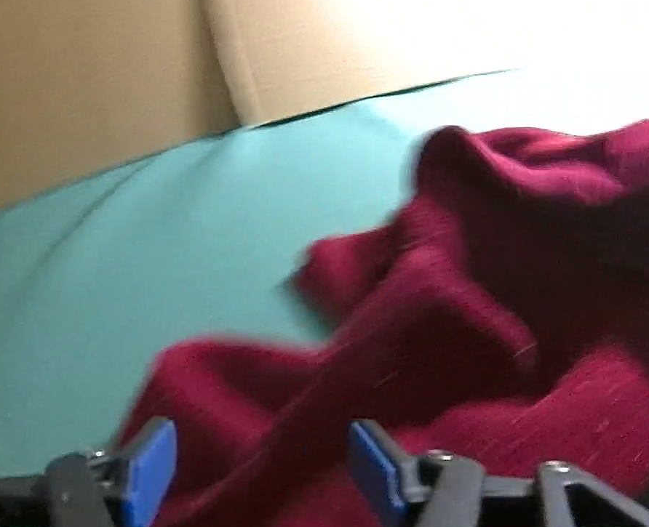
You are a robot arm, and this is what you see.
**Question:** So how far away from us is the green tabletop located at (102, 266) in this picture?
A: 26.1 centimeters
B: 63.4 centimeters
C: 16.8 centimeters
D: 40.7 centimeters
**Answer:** D

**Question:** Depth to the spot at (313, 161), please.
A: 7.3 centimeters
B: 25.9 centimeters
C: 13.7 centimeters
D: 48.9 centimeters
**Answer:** D

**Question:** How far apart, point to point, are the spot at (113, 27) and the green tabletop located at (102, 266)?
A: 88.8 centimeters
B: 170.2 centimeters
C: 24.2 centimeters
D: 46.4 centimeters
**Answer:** C

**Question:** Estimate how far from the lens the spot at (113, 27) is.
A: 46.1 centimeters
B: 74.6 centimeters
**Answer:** A

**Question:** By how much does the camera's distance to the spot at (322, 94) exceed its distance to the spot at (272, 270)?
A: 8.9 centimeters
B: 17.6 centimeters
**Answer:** B

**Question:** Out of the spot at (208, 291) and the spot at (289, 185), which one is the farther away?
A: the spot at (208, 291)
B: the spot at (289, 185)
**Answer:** B

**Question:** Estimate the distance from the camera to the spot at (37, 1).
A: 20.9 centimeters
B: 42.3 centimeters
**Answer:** B

